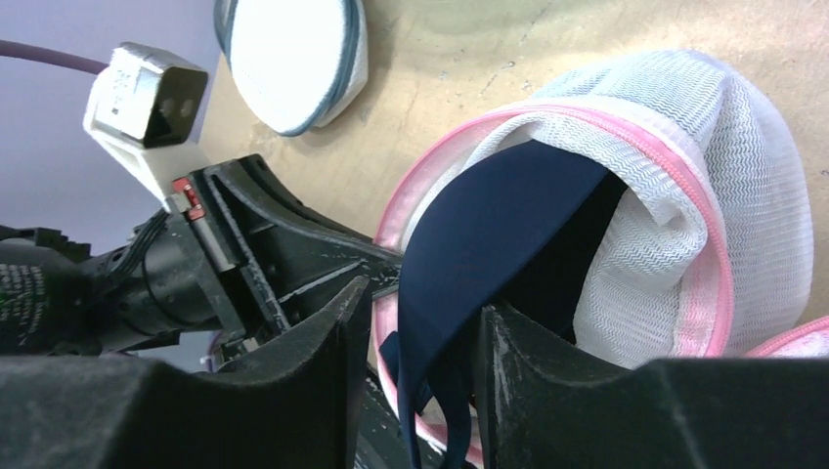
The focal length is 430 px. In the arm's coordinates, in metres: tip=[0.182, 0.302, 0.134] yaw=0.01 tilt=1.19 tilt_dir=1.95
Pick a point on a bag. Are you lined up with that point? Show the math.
Bag: pixel (698, 283)
Spot straight below the gripper: (417, 284)
Gap right in the picture ≈ 0.078 m
Gap up in the picture ≈ -0.002 m
Picture right, in the arm's axes = (cos(yaw), sin(yaw)) = (cos(0.01), sin(0.01)) = (1.000, 0.010)
Picture up, in the arm's axes = (-sin(yaw), cos(yaw)) = (-0.010, 1.000)
Move = gap right × picture right + gap up × picture up = 0.078 × (1.000, 0.010) + (-0.002) × (-0.010, 1.000) = (0.078, -0.001) m
New position = tip + move = (0.182, 0.302) + (0.078, -0.001) = (0.260, 0.301) m
Length of the move = √(0.078² + (-0.001)²) = 0.078 m
Lined up (within 0.02 m)? 0.078 ≥ 0.02, so no
